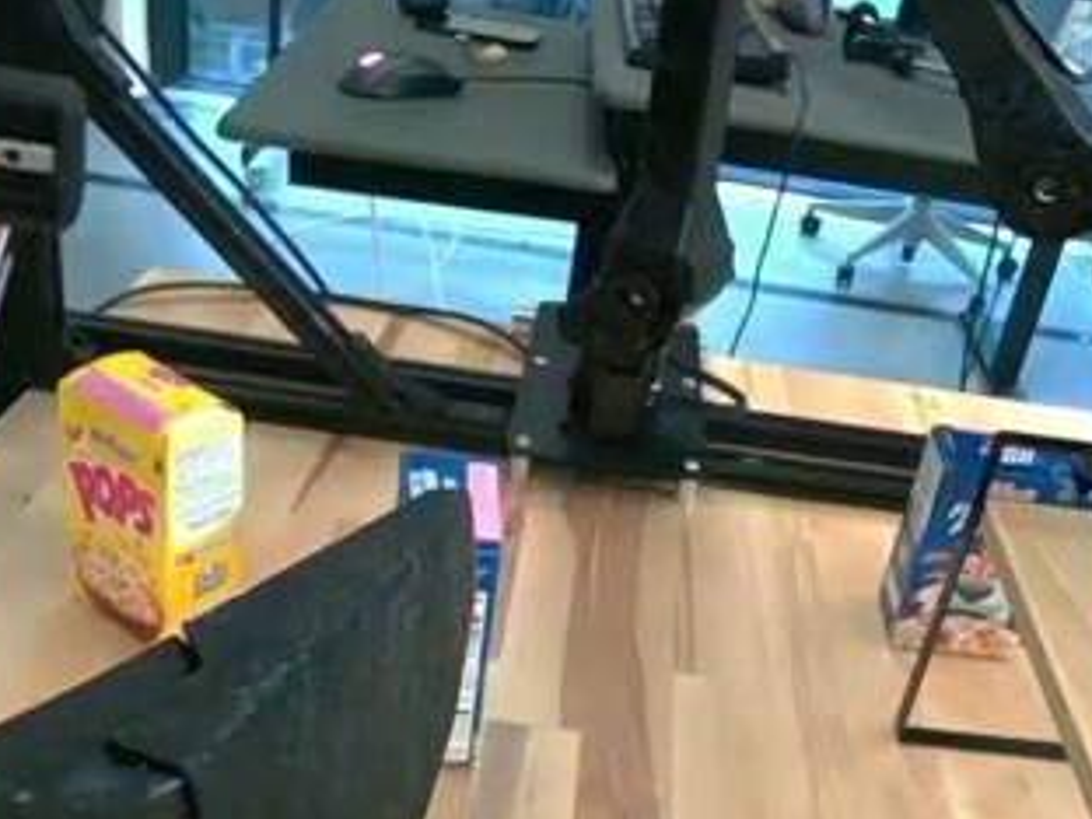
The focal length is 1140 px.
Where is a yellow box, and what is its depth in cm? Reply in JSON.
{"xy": [155, 435], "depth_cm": 48.1}
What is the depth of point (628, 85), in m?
1.149
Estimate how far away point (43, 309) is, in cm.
67.7
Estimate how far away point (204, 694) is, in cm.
6.6
